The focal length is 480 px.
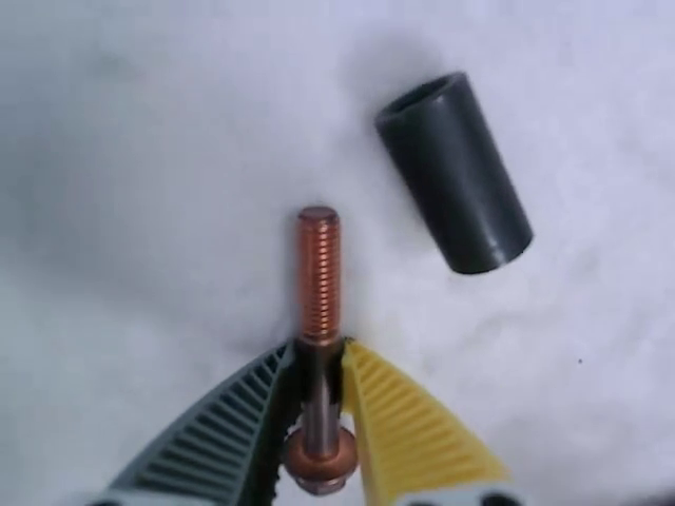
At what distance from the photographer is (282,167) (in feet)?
0.347

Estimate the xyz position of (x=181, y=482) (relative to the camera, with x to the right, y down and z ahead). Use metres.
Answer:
(-0.027, 0.038, 0.081)

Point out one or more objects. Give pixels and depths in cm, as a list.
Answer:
- copper bolt [317,264]: 11.2 cm
- loose black sleeve [455,175]: 9.4 cm

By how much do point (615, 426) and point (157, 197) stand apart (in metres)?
0.142

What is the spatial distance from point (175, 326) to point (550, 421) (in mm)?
111

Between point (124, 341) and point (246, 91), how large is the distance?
0.079 metres

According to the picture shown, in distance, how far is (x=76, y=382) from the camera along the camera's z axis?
5.57 inches

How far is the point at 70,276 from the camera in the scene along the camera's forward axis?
0.123 metres

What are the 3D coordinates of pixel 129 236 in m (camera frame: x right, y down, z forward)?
(-0.051, -0.004, 0.116)

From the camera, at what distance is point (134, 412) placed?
0.482ft

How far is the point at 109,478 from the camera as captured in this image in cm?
16.3

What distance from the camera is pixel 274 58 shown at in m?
0.095

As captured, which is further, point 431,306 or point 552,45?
point 431,306

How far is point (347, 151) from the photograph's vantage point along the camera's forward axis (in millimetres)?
103

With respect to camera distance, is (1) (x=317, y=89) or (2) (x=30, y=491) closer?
(1) (x=317, y=89)

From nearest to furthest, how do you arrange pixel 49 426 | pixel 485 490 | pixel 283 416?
pixel 485 490, pixel 283 416, pixel 49 426

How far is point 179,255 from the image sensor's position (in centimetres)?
11.8

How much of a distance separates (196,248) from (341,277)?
36mm
